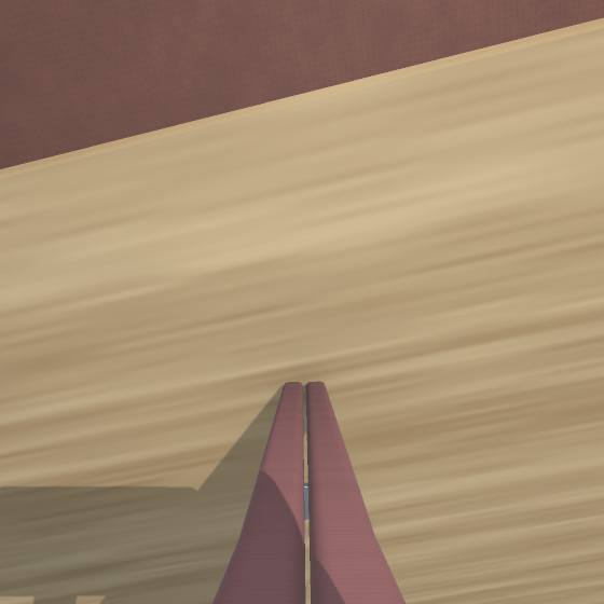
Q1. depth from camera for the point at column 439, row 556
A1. approximately 15.6 centimeters

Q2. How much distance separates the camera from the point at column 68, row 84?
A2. approximately 72.1 centimeters

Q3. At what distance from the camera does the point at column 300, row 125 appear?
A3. approximately 8.7 centimeters

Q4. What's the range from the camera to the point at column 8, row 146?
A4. approximately 76.2 centimeters

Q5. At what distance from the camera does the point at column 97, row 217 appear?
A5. approximately 9.5 centimeters

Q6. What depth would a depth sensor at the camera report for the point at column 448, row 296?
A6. approximately 10.7 centimeters

